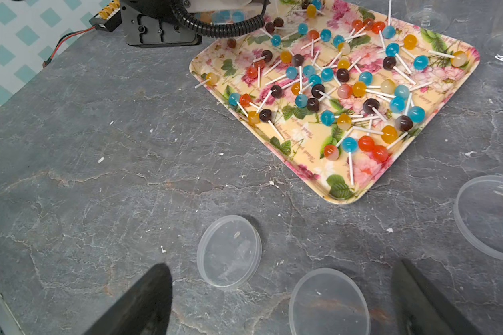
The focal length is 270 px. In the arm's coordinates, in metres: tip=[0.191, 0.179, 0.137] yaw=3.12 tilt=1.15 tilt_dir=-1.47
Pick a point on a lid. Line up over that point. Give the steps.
Lid: pixel (328, 304)
Where the gripper would land: (327, 323)
Gap right in the image ~ 0.002 m
Gap up in the image ~ 0.011 m
Image right, in the arm's axes = (cos(yaw), sin(yaw)) = (cos(3.12), sin(3.12)) = (-1.000, 0.022)
Image up, in the arm's axes = (-sin(yaw), cos(yaw)) = (-0.022, -1.000)
Move = gap right * image right + gap up * image up = 0.002 * (-1.000, 0.022) + 0.011 * (-0.022, -1.000) = (-0.002, -0.011) m
Goal = tip + move = (0.191, 0.179) + (-0.002, -0.011) = (0.189, 0.168) m
Length of the move = sqrt((-0.002)**2 + (-0.011)**2) = 0.011 m
Already lined up (within 0.02 m)? 0.011 < 0.02, so yes
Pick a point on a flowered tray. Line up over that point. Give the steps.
Flowered tray: pixel (221, 60)
Where the gripper would land: (327, 323)
Gap right in the image ~ -0.122 m
Gap up in the image ~ 0.301 m
Image right, in the arm's axes = (cos(yaw), sin(yaw)) = (cos(3.12), sin(3.12)) = (-1.000, 0.022)
Image up, in the arm's axes = (-sin(yaw), cos(yaw)) = (-0.022, -1.000)
Move = gap right * image right + gap up * image up = -0.122 * (-1.000, 0.022) + 0.301 * (-0.022, -1.000) = (0.115, -0.304) m
Goal = tip + move = (0.191, 0.179) + (0.115, -0.304) = (0.306, -0.125) m
Length of the move = sqrt(0.115**2 + (-0.304)**2) = 0.325 m
Already lined up (within 0.02 m)? 0.325 >= 0.02, so no
